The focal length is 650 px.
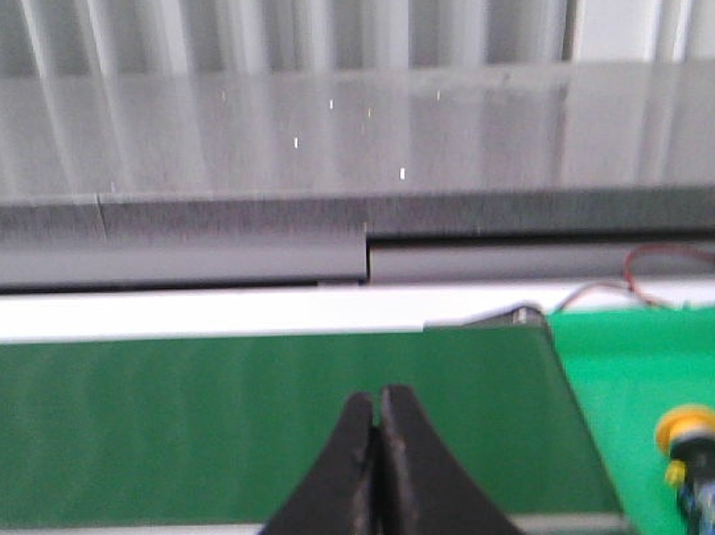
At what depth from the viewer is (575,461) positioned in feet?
0.972

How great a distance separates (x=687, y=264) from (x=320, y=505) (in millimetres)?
590

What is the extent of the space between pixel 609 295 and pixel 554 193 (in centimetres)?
10.4

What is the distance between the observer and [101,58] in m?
1.021

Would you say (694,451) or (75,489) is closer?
(75,489)

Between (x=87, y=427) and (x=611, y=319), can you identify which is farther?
(x=611, y=319)

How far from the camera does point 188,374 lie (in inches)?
14.63

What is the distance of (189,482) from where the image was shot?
0.299 m

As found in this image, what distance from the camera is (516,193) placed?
537 mm

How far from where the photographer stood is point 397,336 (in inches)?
15.55

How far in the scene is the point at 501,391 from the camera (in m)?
0.344

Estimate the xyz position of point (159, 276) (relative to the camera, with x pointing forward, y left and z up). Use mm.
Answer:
(596, 179, -8)

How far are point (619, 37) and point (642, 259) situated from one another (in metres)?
0.576

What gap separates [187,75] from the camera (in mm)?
1027

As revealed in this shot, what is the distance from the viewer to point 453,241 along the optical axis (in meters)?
0.578

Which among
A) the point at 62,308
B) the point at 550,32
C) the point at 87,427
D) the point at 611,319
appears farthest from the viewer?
the point at 550,32

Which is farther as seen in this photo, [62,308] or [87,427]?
[62,308]

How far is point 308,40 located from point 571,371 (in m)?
0.710

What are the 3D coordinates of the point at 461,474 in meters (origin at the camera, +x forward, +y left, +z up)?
(0.084, -0.013, -0.027)

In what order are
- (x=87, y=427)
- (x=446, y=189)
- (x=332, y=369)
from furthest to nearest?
(x=446, y=189) → (x=332, y=369) → (x=87, y=427)

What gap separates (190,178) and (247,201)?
7.4cm

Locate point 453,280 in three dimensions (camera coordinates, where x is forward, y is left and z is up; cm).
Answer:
(59.7, -8.9, -1.2)

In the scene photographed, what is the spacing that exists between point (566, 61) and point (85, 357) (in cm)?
89.6
